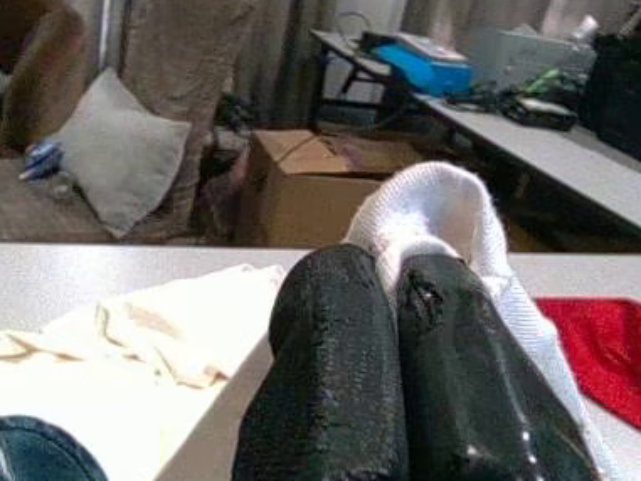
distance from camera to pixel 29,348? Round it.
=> 46 cm
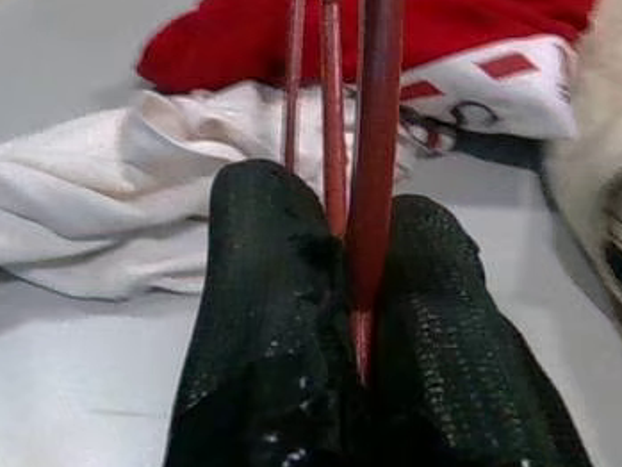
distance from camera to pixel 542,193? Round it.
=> 32 cm
